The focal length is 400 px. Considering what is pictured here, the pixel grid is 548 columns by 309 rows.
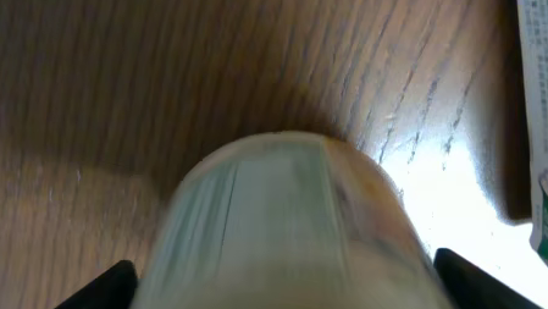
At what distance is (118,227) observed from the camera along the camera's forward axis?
130 millimetres

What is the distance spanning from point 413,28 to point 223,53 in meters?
0.053

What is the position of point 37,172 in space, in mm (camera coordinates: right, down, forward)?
(-74, 6, 124)

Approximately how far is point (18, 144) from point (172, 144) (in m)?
0.047

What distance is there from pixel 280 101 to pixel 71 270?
9.2 centimetres

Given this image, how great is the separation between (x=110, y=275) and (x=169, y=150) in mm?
44

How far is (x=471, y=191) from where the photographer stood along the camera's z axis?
0.411 feet

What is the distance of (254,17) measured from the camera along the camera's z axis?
4.27 inches

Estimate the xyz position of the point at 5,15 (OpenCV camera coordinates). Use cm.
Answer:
(-7.4, -3.9, 10.8)

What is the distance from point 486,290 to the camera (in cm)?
7.4

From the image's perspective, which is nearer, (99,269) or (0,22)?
(0,22)

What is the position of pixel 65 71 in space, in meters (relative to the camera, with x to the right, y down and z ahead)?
(-0.060, -0.024, 0.113)

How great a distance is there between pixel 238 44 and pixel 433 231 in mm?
86

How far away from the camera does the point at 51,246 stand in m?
0.133

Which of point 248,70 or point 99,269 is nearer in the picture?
point 248,70

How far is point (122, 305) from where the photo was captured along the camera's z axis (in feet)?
0.289

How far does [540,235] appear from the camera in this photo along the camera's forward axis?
0.381 ft

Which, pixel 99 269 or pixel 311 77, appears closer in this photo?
pixel 311 77

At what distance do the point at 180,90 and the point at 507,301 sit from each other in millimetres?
93

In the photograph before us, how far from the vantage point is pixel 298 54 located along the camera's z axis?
0.366 ft

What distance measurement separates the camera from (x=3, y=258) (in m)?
0.134
